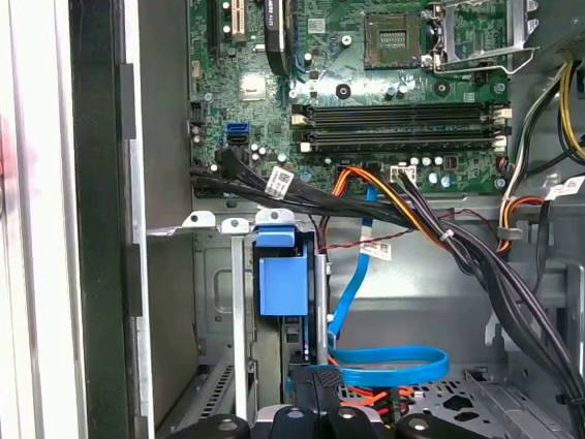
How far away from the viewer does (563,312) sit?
0.281m

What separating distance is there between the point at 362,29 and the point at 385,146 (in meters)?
0.095

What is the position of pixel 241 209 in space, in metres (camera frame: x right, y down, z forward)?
(-0.042, -0.008, 0.337)

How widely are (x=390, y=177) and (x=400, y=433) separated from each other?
0.218 m

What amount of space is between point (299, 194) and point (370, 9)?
0.169 m

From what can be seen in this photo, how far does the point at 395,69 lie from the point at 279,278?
0.704 ft

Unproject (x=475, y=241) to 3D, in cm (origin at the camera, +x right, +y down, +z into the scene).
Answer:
(11.7, 1.4, 26.3)

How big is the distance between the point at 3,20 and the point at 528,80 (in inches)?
17.29

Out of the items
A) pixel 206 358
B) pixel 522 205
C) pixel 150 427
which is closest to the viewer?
pixel 150 427

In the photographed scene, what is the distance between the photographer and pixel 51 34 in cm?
34.7

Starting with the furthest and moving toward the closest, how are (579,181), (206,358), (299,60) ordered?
(206,358), (299,60), (579,181)

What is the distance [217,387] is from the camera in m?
0.283

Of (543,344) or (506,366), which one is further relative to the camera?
(506,366)

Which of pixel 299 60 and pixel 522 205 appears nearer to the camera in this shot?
pixel 522 205

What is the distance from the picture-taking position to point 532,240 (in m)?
0.267

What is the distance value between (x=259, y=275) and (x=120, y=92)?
0.098 meters

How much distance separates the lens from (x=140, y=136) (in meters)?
0.175

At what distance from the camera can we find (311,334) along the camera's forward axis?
7.66 inches

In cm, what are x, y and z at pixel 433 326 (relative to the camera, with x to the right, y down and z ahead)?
(11.7, 8.9, 33.9)

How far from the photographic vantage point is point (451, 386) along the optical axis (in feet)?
1.039

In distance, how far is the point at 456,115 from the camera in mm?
311

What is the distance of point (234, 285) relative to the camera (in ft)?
0.617

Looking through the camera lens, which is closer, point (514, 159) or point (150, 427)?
point (150, 427)
